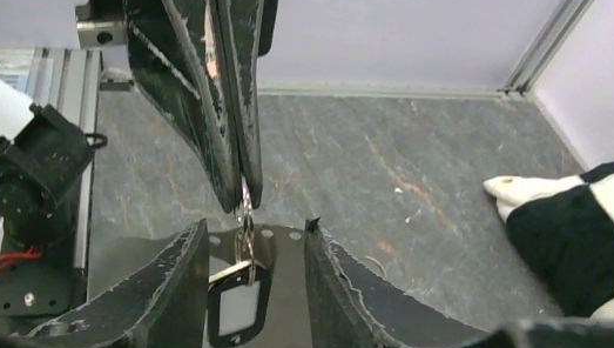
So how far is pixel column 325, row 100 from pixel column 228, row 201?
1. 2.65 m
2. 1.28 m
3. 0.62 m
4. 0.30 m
3
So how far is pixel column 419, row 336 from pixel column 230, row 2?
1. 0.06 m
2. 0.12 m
2
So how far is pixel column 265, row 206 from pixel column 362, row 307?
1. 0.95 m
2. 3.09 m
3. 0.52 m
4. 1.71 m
3
